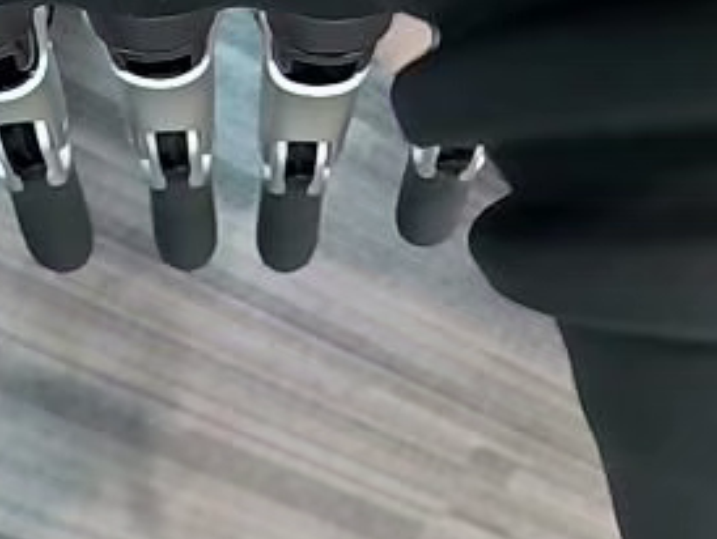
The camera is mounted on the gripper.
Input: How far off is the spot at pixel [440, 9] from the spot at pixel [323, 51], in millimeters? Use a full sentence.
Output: Going straight from the spot at pixel [323, 51] to the spot at pixel [440, 9] covers 83mm.
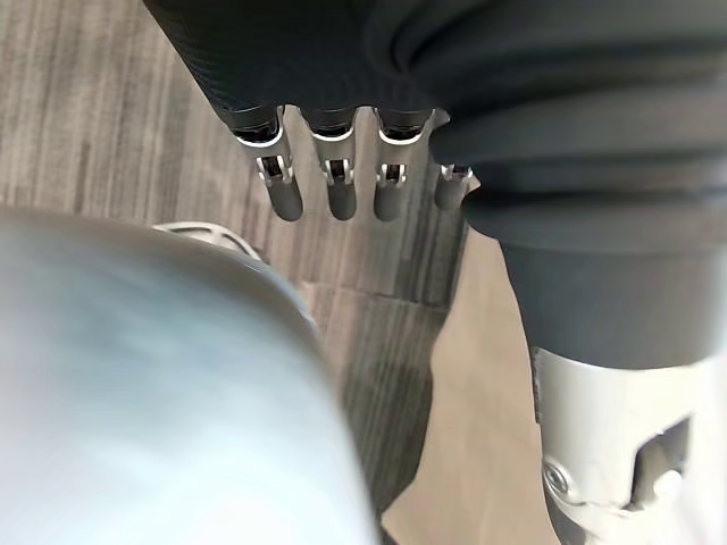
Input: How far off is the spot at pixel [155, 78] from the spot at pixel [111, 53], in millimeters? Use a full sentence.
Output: Going straight from the spot at pixel [111, 53] to the spot at pixel [155, 78] covers 67mm.
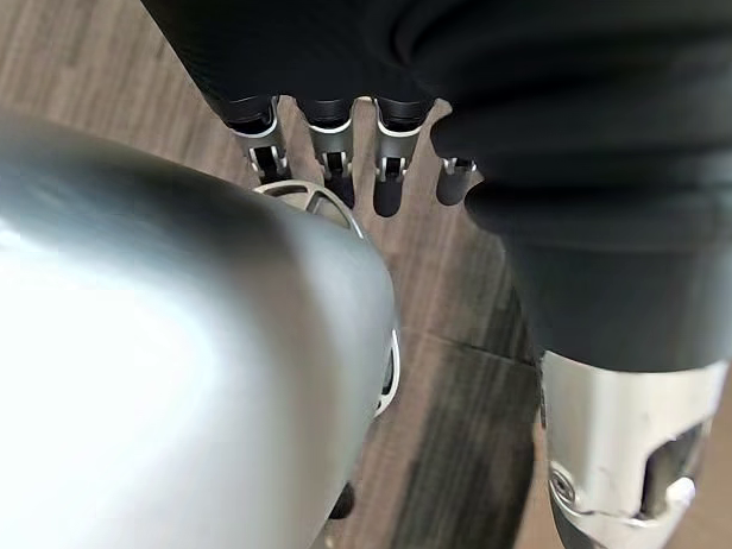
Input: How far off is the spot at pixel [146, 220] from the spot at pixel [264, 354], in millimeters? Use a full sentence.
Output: Going straight from the spot at pixel [264, 354] to the spot at pixel [146, 220] covers 35mm.
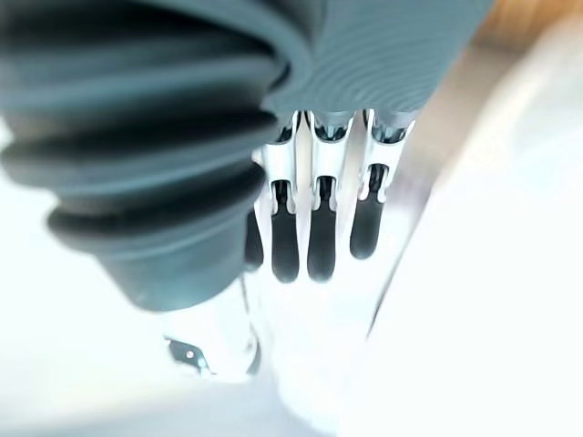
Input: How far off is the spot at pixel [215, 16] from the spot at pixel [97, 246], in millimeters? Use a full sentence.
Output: Going straight from the spot at pixel [97, 246] to the spot at pixel [215, 16] covers 52mm.
